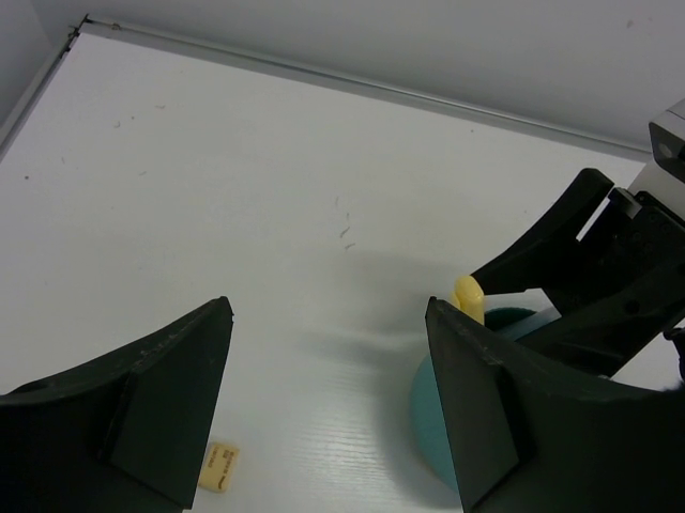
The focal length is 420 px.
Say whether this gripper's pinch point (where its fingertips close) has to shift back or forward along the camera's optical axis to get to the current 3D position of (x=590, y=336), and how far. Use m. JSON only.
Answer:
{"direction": "forward", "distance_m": 0.089}

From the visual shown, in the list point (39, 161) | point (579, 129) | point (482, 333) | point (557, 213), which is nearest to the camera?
point (482, 333)

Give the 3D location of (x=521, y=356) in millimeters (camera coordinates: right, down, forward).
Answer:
(38, 22, 91)

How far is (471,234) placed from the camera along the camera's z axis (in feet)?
1.604

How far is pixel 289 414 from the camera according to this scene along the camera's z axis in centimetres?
36.0

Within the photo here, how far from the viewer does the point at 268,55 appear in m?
0.569

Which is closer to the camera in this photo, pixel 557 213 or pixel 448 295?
pixel 557 213

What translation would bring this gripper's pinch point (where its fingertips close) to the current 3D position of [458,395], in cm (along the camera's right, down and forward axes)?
(3.7, 1.9, -3.8)

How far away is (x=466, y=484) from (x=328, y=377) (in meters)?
0.284

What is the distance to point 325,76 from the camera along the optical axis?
0.574 m

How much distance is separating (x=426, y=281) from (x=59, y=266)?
0.353 m

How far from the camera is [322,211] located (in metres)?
0.461

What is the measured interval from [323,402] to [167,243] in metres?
0.214

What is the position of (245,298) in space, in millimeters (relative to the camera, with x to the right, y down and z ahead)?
(-96, 40, 399)

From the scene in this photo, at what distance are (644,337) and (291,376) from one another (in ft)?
0.873

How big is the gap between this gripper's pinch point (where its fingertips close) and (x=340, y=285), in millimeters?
276

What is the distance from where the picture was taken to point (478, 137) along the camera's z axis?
22.33 inches

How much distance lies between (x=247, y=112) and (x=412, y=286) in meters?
0.286

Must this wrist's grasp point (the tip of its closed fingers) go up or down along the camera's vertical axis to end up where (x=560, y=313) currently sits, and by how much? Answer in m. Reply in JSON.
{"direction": "down", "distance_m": 0.022}

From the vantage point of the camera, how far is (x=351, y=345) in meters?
0.399

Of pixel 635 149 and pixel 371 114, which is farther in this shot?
pixel 635 149

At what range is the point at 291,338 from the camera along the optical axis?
39.1 cm

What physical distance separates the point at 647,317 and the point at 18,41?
72.9 centimetres

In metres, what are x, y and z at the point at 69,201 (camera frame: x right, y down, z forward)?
(-0.272, -0.055, 0.406)

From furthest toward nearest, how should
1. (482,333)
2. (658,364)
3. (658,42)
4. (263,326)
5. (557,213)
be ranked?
(658,42) > (658,364) > (263,326) > (557,213) > (482,333)

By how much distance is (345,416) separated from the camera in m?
0.368

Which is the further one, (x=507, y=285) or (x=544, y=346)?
(x=507, y=285)
